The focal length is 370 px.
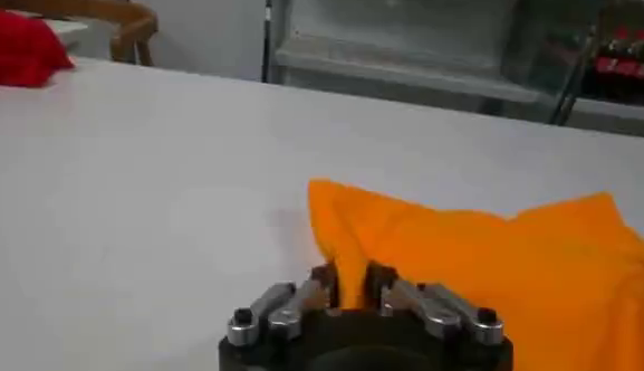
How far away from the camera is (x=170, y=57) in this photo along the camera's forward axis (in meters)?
1.724

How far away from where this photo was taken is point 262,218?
0.848 feet

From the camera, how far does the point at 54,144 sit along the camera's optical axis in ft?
1.016

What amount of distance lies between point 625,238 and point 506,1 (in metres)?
1.466

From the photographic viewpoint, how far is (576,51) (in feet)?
3.635

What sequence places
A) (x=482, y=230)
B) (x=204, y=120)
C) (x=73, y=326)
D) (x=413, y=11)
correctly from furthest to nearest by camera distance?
(x=413, y=11) > (x=204, y=120) > (x=482, y=230) > (x=73, y=326)

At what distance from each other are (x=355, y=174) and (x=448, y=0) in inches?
54.93

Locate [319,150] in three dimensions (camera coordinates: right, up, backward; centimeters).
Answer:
(-0.2, 3.4, -36.1)

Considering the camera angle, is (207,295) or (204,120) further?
(204,120)

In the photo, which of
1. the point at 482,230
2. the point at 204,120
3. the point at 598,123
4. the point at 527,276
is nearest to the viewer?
the point at 527,276

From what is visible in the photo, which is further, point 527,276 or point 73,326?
point 527,276

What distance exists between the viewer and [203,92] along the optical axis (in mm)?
460

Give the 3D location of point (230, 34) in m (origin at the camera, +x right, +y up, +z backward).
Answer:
(-0.409, 0.676, -1.655)

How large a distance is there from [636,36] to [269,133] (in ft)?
4.643

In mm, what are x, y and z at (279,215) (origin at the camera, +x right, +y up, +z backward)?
(-30, -21, -265)

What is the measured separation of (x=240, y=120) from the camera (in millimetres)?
400

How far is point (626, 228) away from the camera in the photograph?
288mm

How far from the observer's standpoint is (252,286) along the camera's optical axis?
0.205 m

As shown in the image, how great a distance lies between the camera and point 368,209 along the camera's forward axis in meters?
0.272

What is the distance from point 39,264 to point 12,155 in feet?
0.455

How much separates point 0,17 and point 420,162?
1.710 ft

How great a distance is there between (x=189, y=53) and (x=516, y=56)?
140.6 centimetres

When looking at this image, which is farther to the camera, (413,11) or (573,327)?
(413,11)
